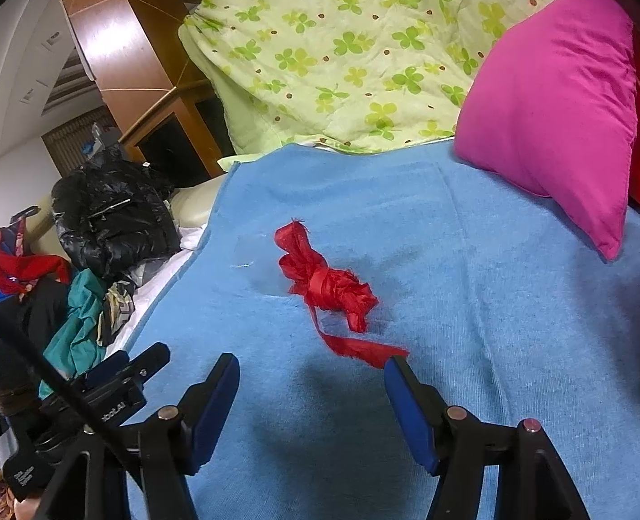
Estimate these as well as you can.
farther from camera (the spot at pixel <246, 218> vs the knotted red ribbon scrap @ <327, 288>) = spot at pixel <246, 218>
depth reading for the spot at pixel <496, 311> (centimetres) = 19.1
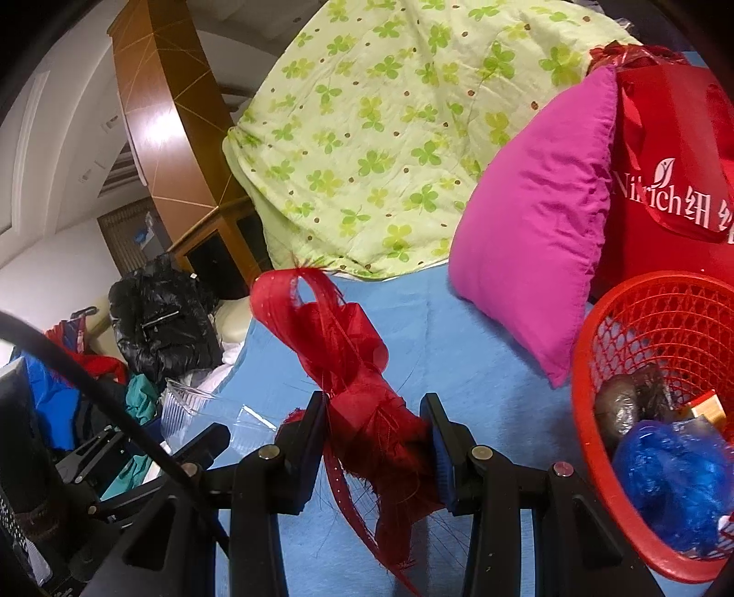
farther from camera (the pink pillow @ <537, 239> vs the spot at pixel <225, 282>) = spot at pixel <225, 282>
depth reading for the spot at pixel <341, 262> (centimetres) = 83.4
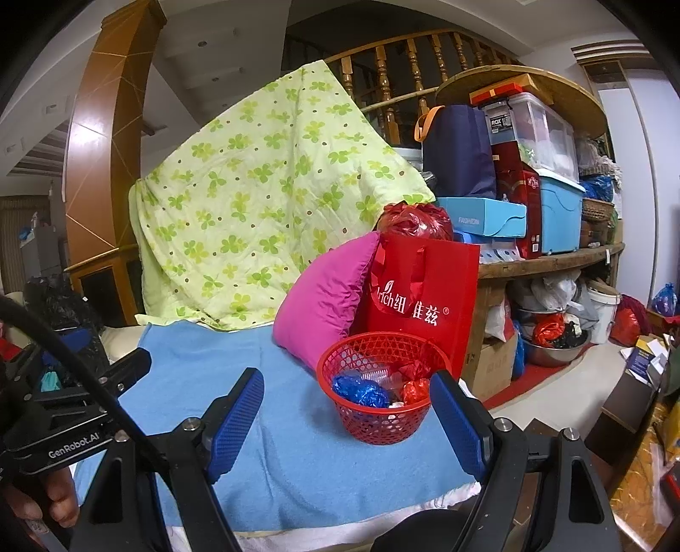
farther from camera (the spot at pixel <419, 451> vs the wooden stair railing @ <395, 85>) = wooden stair railing @ <395, 85>
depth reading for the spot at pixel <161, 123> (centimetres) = 255.5
